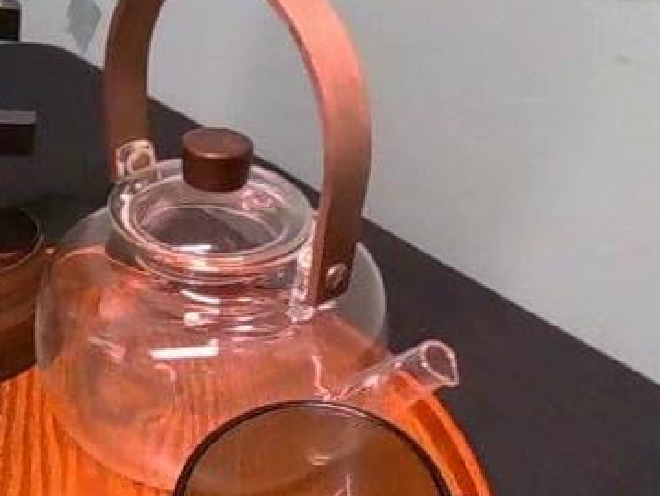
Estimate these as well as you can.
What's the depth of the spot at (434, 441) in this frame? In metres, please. The spot at (434, 441) has a depth from the camera of 0.310 m.
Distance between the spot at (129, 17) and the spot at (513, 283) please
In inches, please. Measured point to point, the spot at (129, 17) and the spot at (513, 283) are 10.7 in apart.
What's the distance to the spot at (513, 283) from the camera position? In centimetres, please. In camera coordinates, the spot at (513, 283) has a depth of 44.1 cm.
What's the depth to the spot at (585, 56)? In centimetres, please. The distance from the camera to the spot at (585, 56) is 37.9 cm.
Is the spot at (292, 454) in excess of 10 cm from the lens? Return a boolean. True
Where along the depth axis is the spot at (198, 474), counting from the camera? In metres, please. In this image, the depth of the spot at (198, 474) is roughly 0.174 m.
